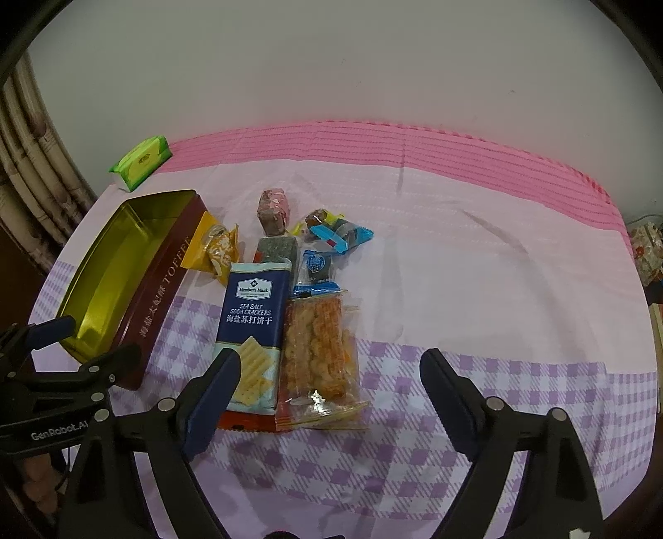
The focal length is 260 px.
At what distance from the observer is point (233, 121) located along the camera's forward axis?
1.459ft

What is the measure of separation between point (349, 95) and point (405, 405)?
463 mm

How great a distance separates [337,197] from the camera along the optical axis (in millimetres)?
292

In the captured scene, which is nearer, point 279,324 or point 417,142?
point 279,324

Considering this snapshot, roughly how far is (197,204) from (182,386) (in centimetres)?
19.6

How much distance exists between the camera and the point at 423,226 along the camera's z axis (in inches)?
10.05

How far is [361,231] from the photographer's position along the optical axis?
241 mm

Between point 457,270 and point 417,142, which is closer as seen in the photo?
point 457,270

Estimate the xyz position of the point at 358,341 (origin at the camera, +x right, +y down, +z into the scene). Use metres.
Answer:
(0.023, 0.047, 0.197)

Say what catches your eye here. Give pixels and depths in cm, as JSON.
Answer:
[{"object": "bench", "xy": [477, 265], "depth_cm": 22.3}]

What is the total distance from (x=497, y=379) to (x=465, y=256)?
0.405ft

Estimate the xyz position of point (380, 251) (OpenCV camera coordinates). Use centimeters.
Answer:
(4.9, -2.9, 24.3)

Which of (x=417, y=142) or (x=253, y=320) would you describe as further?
(x=417, y=142)

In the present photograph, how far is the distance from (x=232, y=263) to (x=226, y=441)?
0.481ft

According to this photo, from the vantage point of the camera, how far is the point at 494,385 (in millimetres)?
162

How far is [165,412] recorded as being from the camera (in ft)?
0.208

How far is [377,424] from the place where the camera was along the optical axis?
0.161 metres

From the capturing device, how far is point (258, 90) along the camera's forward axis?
37.9cm
